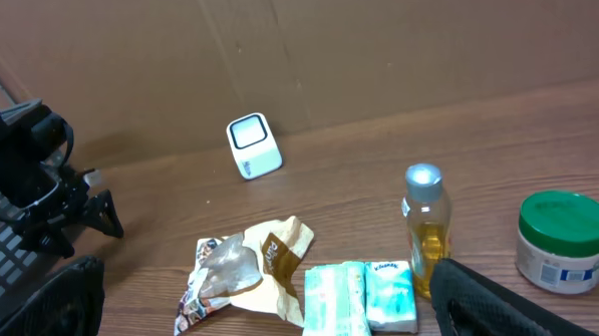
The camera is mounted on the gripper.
Prompt: Sideways, where's the barcode at (x=549, y=271) compared to the fingertips? Measure in cm.
Response: Right: 26.4 centimetres.

Prompt: Along the gripper's forward direction, how far do the fingertips have left to the packet at (x=388, y=277)? Measure in cm.
Response: 21.0 centimetres.

Prompt: In the wrist camera image, does the gripper need to move up or down to point straight at the packet at (x=388, y=277)?
Response: Down.

